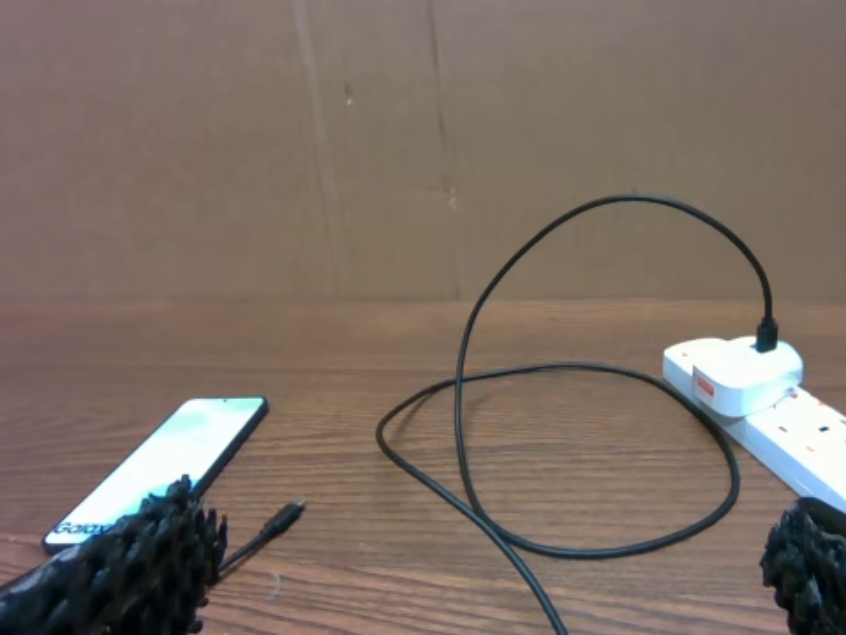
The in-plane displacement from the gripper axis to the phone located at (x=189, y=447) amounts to 24 cm left and 19 cm down.
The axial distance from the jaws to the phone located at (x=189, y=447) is 27 cm.
